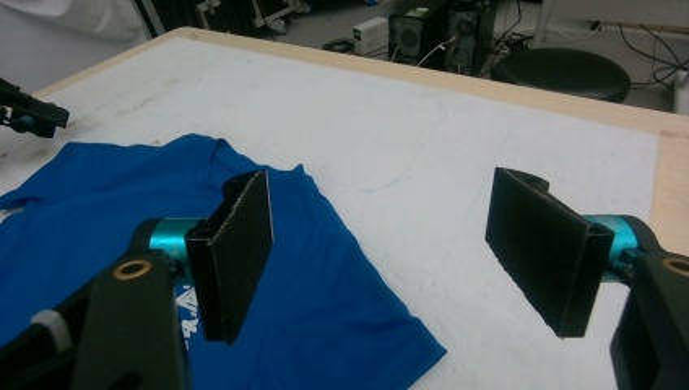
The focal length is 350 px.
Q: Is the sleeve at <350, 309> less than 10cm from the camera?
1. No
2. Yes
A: 1
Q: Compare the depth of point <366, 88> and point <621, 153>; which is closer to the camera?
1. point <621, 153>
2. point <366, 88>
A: 1
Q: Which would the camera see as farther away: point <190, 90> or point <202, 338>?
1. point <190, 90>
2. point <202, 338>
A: 1
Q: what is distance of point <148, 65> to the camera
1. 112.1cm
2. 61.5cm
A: 2
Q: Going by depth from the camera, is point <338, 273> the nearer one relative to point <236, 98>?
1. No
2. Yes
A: 2
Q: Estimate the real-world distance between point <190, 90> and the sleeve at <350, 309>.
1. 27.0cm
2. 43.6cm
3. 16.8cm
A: 2
